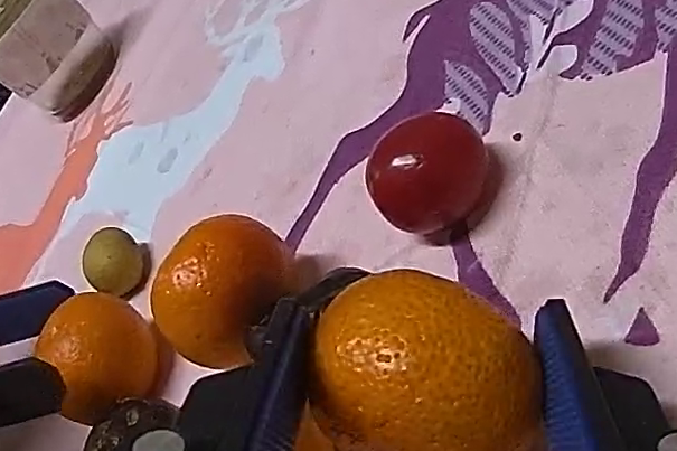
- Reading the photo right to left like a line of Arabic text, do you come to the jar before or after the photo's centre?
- After.
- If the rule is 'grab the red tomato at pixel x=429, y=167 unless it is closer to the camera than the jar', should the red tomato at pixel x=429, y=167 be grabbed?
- No.
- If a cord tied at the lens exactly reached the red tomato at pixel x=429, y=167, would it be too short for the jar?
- Yes.
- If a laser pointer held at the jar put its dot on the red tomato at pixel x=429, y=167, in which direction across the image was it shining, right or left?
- Right.
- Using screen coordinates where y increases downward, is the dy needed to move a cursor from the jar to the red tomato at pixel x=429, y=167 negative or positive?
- Positive.
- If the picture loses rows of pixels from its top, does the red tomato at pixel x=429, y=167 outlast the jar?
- Yes.
